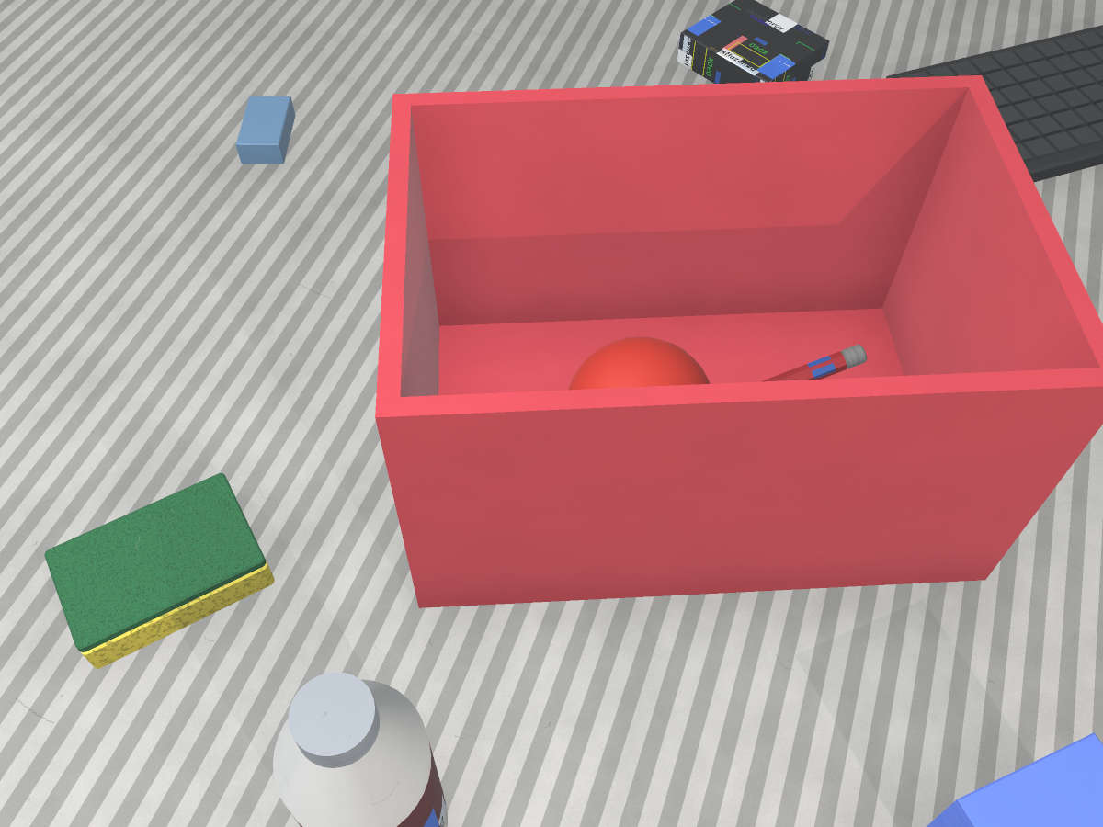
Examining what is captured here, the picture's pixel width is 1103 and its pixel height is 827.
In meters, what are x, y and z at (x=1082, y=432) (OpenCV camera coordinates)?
(0.225, 0.008, 0.438)

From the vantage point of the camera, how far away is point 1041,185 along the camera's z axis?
2.400 feet

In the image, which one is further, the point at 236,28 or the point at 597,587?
the point at 236,28

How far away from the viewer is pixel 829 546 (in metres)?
0.508

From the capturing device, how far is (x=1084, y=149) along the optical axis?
73.3 cm

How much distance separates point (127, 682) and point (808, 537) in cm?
34.3

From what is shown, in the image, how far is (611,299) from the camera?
63.7 cm

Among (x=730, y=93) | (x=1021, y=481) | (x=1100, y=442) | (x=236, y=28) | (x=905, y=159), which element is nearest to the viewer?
(x=1021, y=481)

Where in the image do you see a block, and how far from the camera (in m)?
(266, 130), 0.735 m

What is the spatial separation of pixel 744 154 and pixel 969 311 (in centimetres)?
14.2

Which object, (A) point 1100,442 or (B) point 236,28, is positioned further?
(B) point 236,28

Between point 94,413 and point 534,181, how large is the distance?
0.966 ft

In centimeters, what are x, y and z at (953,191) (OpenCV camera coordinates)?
(21.2, -11.7, 54.6)

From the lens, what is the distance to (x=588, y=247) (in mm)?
600

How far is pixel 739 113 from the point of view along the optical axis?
52.8cm

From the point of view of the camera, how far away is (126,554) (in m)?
0.526

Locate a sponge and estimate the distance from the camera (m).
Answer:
[156, 571], 0.520 m

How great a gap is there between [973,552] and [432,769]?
0.292 meters

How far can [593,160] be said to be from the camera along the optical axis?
0.548 m
